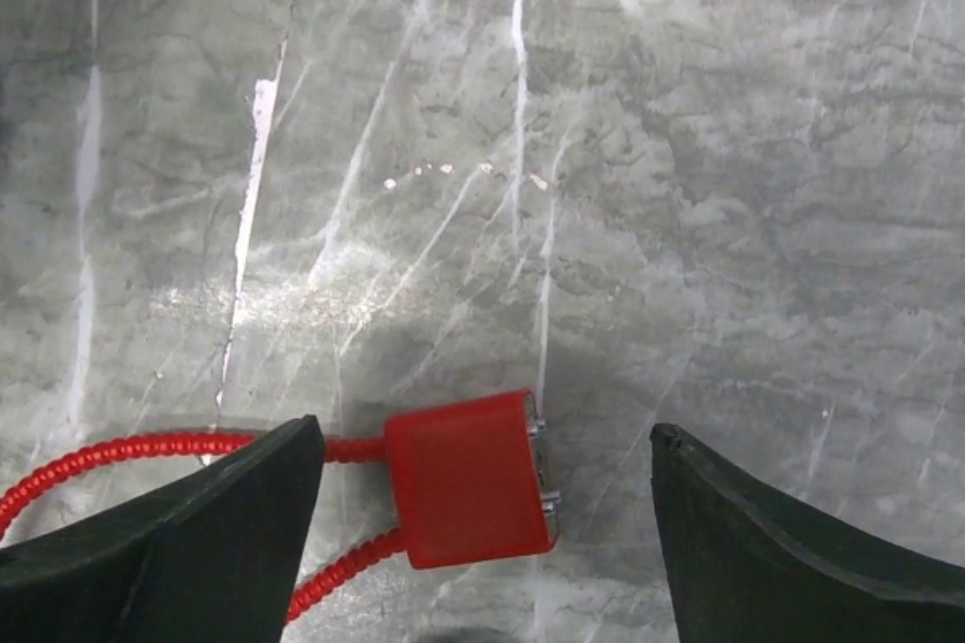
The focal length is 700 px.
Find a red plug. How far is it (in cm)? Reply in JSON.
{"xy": [477, 503], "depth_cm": 14.4}
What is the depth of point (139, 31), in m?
0.158
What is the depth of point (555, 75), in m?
0.156
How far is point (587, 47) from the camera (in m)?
0.155
